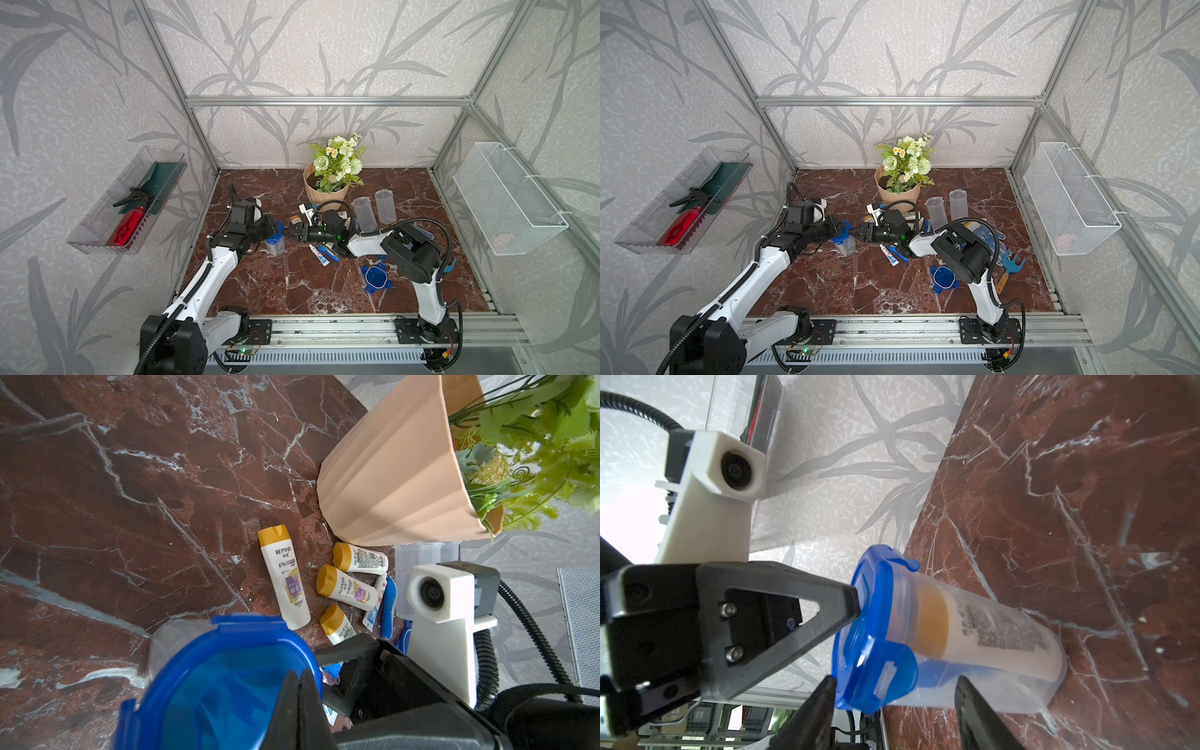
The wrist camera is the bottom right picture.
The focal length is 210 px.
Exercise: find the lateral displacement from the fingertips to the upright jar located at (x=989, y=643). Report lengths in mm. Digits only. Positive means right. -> +55
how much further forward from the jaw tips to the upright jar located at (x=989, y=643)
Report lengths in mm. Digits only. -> 27
